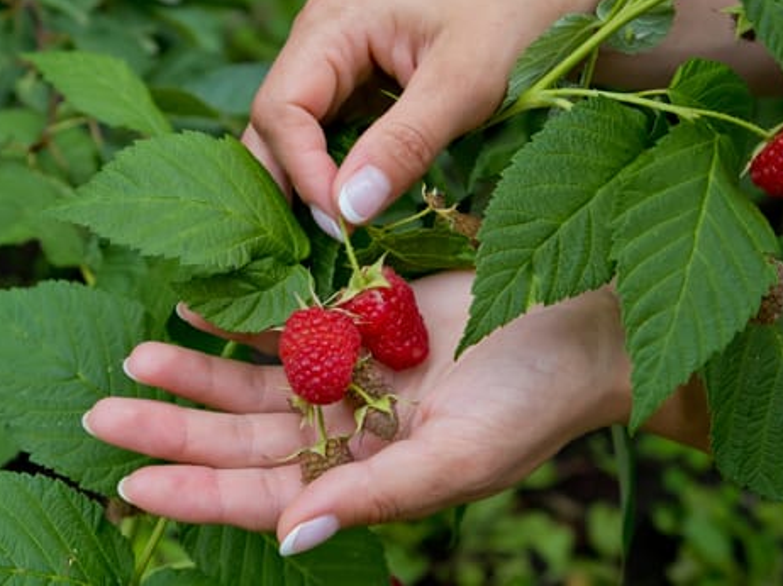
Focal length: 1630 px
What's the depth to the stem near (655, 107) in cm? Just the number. 40.1
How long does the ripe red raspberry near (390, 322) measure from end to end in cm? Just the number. 2.7
